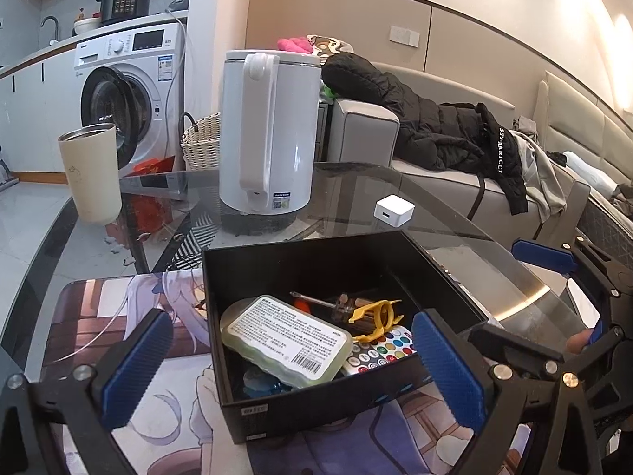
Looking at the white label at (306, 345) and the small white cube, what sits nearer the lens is the white label.
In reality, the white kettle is 5.2 inches wide.
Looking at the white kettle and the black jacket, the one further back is the black jacket.
